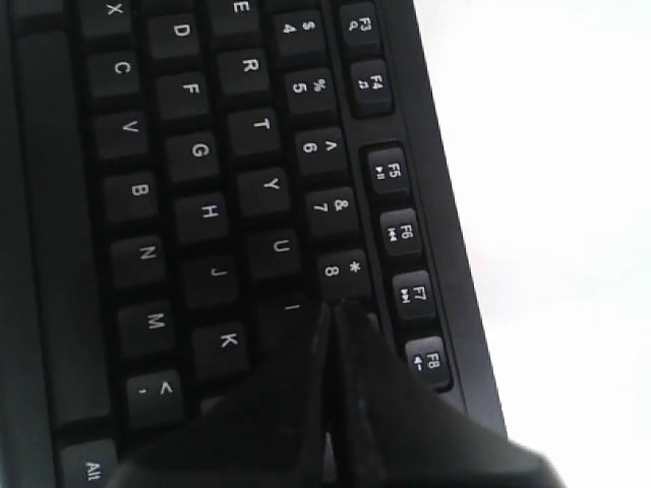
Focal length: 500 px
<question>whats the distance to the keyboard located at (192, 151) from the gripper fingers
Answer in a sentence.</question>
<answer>The separation between the fingertips and the keyboard located at (192, 151) measures 0.075 metres.</answer>
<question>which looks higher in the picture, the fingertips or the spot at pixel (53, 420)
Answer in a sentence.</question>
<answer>The fingertips are higher in the picture.</answer>
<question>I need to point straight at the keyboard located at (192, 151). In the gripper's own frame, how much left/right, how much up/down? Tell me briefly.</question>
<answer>You'd move 0.041 metres to the left and 0.041 metres up.</answer>
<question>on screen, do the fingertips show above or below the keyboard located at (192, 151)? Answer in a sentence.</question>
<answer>The fingertips appear below the keyboard located at (192, 151) in the image.</answer>
